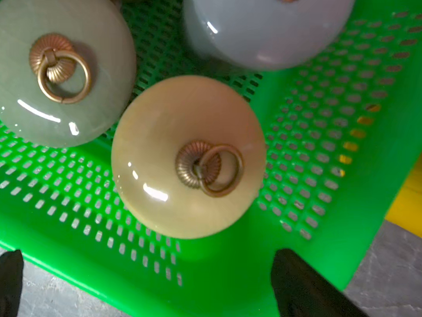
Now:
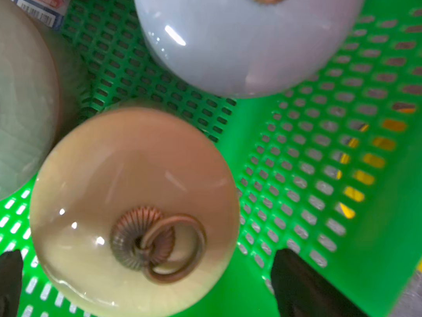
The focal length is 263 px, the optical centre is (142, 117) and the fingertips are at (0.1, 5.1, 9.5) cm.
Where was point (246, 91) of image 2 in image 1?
[270, 64]
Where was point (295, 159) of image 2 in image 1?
[305, 130]
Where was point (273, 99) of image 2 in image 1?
[288, 82]
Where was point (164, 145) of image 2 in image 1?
[213, 98]
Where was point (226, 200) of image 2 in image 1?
[256, 143]
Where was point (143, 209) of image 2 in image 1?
[199, 142]
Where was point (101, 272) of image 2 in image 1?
[167, 188]
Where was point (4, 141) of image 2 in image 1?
[101, 93]
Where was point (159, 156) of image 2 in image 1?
[209, 106]
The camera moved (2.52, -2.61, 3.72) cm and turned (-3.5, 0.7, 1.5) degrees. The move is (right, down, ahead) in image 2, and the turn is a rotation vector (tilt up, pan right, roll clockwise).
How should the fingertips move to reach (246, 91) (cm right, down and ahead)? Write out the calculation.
In image 1: (270, 64)
Lens distortion: small
Without the rotation = (270, 64) rotated by (3.5, -0.7, -1.5) degrees = (266, 44)
Shift in y = 44 - 91 = -47 px
Pixels from centre = 44 - 117 = -73 px
Depth = (focal length × move down - pixels from centre × move ahead) / shift = (263 × (-2.61) - (-73) × 3.72) / (-47) = (-686.43 - (-271.56)) / (-47) = -414.87 / (-47) = 8.8 cm
Right of the camera = (x - centre x) × depth / focal length = (246 - 142) × 8.8 / 263 = 3.5 cm
Down from the camera = (y - centre y) × depth / focal length = (91 - 117) × 8.8 / 263 = -0.9 cm
Offset = (right, down, depth) - fingertips = (3.5, -0.9, 8.8) - (0.1, 5.1, 9.5) = (3.4, -6.0, -0.7) cm
Would closing now pinch that exact spot? no
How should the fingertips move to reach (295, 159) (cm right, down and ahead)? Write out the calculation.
In image 1: (305, 130)
Lens distortion: small
Without the rotation = (305, 130) rotated by (3.5, -0.7, -1.5) degrees = (301, 110)
Shift in y = 110 - 159 = -49 px
Pixels from centre = 110 - 117 = -7 px
Depth = (focal length × move down - pixels from centre × move ahead) / shift = (263 × (-2.61) - (-7) × 3.72) / (-49) = (-686.43 - (-26.04)) / (-49) = -660.39 / (-49) = 13.5 cm
Right of the camera ≈ 7.9 cm
Down from the camera ≈ 2.0 cm
Offset = (right, down, depth) - fingertips = (7.9, 2.0, 13.5) - (0.1, 5.1, 9.5) = (7.8, -3.1, 4.0) cm
Would closing now pinch that exact spot? no
